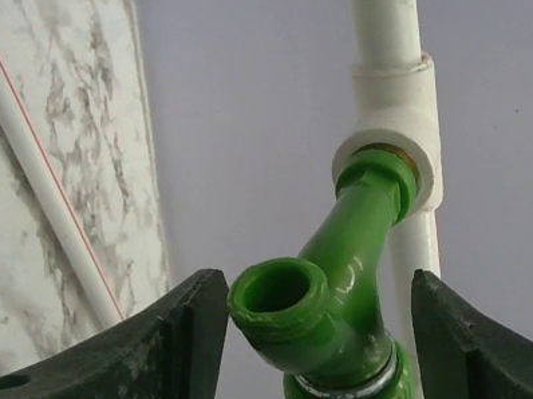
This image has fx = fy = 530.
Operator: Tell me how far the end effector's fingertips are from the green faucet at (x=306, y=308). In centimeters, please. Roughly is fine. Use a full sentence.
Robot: From the end effector fingertips to the green faucet at (x=306, y=308) it is 5 cm.
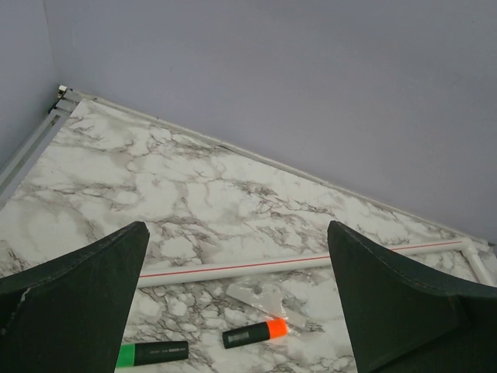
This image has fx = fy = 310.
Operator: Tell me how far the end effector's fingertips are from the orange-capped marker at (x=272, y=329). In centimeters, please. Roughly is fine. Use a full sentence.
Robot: From the end effector fingertips to the orange-capped marker at (x=272, y=329) it is 39 cm.
